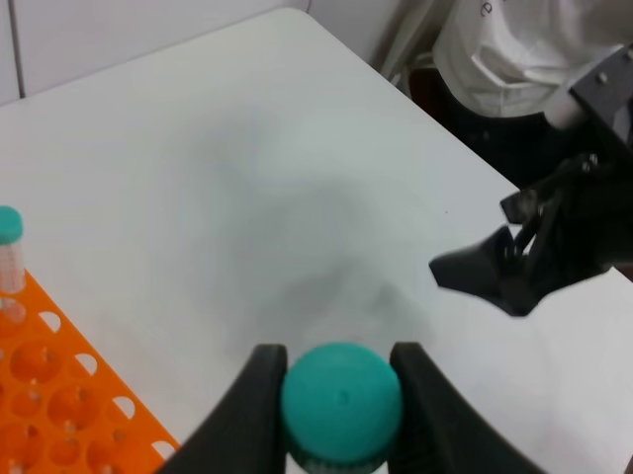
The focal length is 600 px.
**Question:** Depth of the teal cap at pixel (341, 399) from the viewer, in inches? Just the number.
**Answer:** 3.8

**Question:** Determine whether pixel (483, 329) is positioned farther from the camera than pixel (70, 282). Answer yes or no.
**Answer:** Yes.

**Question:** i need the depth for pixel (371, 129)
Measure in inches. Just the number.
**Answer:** 23.3

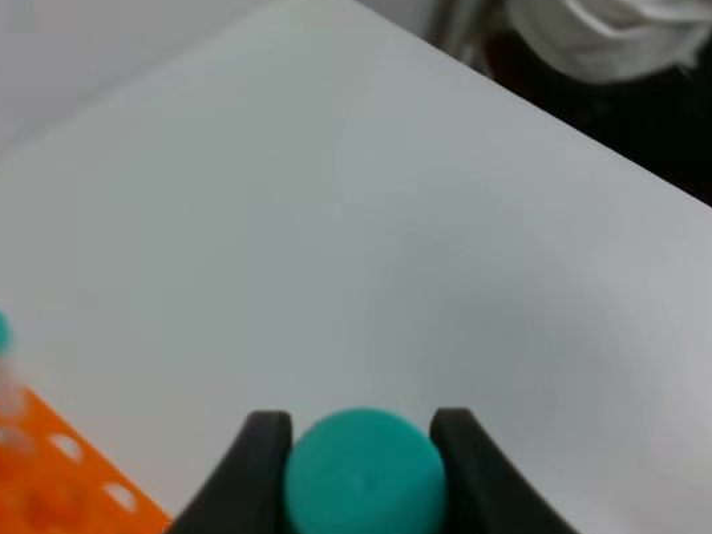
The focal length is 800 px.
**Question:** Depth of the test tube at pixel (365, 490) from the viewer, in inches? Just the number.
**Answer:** 3.8

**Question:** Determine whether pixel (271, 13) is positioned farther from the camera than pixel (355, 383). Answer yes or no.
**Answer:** Yes.

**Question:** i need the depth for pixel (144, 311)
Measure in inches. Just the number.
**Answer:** 17.8

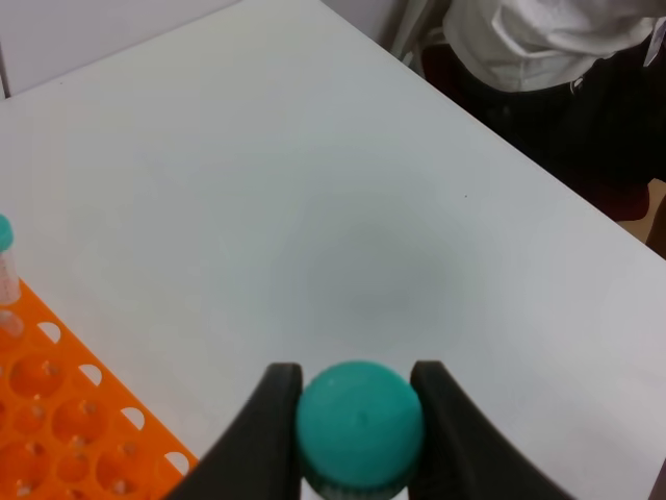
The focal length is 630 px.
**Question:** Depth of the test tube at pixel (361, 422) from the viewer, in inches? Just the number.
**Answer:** 3.7

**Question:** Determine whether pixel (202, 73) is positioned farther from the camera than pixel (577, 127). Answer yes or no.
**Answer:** No.

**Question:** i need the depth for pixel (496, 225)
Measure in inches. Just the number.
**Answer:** 21.1

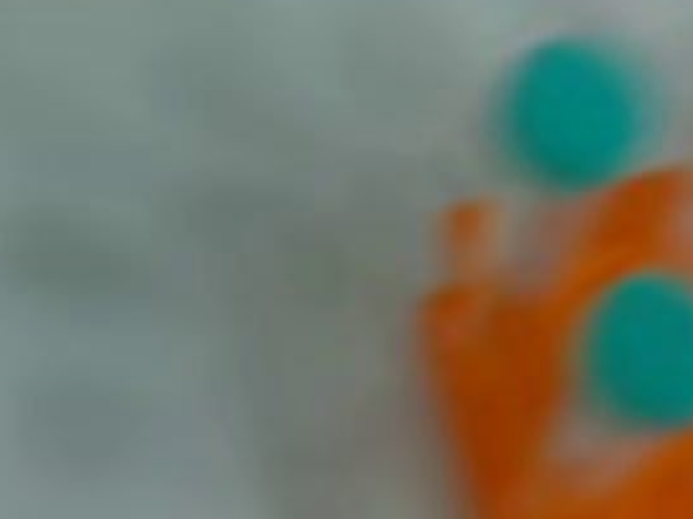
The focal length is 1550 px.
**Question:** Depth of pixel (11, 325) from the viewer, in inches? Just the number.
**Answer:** 11.7

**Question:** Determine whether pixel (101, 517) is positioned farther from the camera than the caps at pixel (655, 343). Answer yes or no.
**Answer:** Yes.

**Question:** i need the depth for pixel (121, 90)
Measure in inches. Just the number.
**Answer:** 12.8

